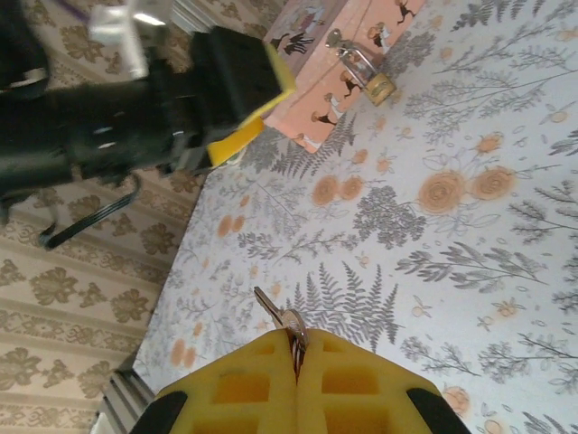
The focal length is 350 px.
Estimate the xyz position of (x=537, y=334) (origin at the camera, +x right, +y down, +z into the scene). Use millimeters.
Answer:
(152, 73, 215)

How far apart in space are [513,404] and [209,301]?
39.7cm

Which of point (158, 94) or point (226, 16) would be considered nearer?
point (158, 94)

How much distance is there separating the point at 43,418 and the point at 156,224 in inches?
15.11

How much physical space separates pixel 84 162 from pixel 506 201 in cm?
28.6

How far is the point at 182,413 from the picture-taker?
57mm

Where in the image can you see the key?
[273, 315]

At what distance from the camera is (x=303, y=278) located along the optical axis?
0.39 metres

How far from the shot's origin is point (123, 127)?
204 millimetres

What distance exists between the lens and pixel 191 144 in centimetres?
22.0

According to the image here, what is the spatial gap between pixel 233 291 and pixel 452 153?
0.32m

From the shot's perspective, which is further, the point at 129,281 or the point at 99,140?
the point at 129,281

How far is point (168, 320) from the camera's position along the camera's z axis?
0.59m

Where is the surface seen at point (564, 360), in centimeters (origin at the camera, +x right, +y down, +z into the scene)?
(15.8, 8.3, 20.1)

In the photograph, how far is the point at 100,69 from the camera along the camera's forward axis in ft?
2.17

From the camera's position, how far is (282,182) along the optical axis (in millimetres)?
497

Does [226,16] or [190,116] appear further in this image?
[226,16]

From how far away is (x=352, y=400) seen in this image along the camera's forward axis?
0.06 m
